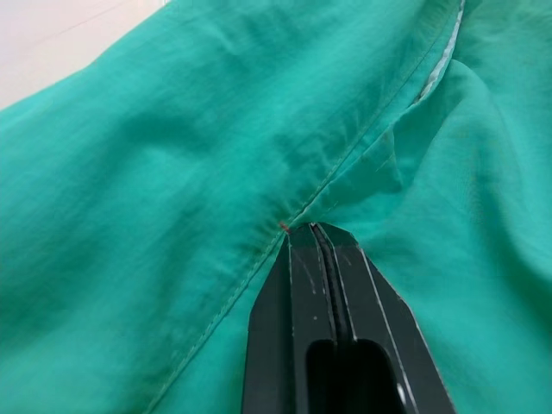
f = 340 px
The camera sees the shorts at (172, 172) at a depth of 8.3 cm.
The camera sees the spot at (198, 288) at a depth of 8.2 cm.
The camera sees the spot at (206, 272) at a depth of 8.3 cm.
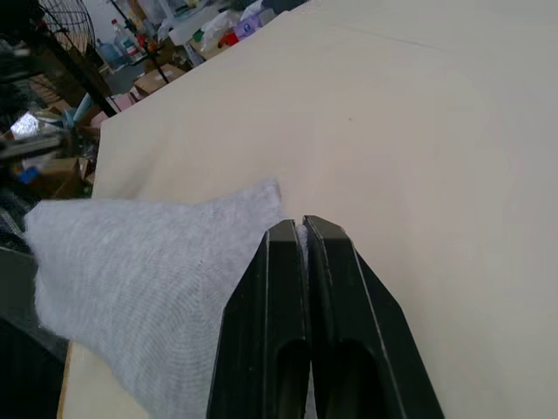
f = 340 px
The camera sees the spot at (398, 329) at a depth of 6.1 cm.
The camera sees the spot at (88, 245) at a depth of 16.4 cm.
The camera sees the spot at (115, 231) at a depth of 16.7 cm.
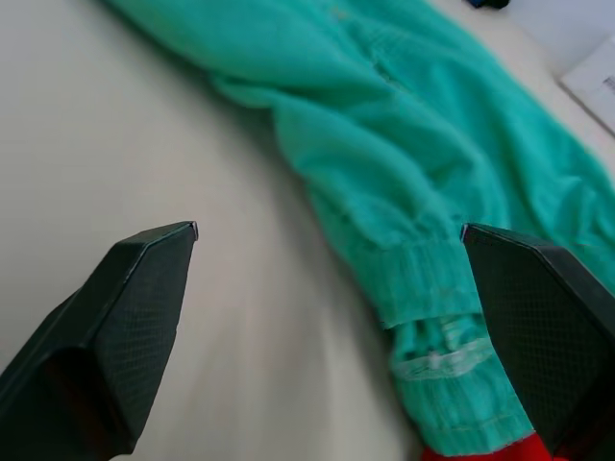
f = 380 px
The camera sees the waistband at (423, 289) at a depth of 13.1 cm.
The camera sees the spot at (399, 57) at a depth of 22.2 cm.
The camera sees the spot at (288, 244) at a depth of 14.6 cm.
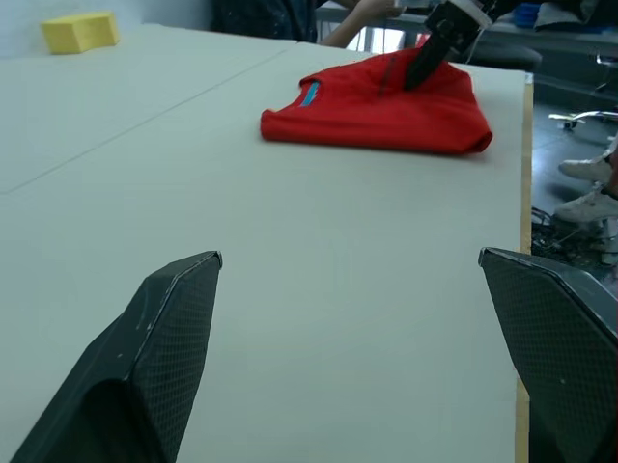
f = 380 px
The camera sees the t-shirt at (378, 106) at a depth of 41.5 cm.
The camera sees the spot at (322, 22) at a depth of 102.8 cm.
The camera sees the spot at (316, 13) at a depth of 102.0 cm.
